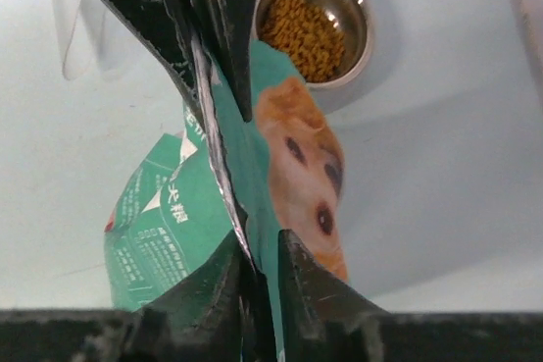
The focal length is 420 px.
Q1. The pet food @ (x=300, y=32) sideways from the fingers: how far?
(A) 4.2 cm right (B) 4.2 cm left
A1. (A)

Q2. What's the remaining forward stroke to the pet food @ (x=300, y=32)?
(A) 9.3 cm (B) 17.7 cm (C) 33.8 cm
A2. (C)

